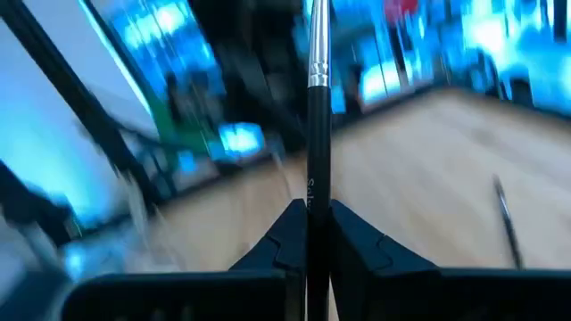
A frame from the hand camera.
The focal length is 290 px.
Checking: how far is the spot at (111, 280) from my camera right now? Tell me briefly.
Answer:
About 33mm from the camera.
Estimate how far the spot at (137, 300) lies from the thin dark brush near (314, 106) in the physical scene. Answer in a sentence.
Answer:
I'd say 72mm.
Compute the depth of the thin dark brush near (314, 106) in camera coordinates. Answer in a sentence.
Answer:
The camera is 92mm from the thin dark brush near (314, 106).
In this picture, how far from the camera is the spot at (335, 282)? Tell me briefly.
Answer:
Estimated at 83mm.
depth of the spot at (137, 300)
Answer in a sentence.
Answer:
Its depth is about 34mm.
